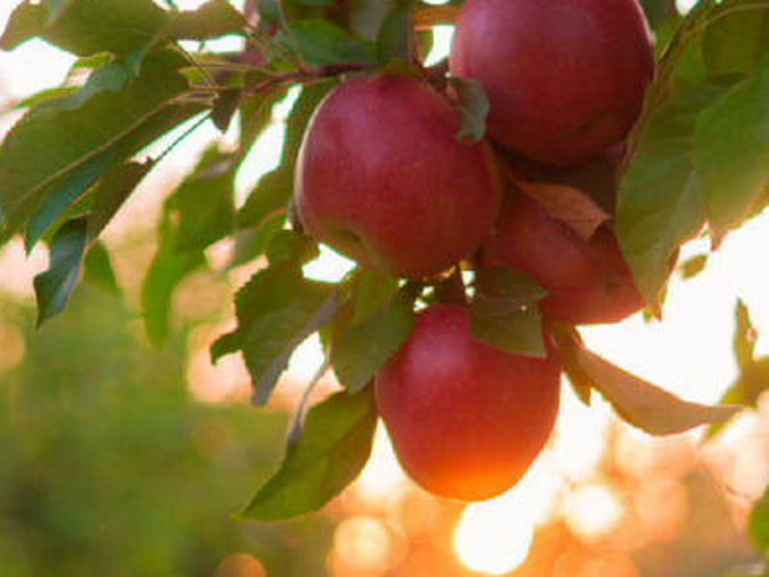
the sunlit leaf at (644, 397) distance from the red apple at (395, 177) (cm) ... 12.6
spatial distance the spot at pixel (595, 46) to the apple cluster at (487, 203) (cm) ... 7.0
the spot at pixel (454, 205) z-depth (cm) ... 69.6
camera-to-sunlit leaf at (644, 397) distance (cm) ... 71.3
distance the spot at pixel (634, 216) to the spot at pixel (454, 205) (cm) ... 6.7
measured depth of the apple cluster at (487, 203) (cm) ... 70.8
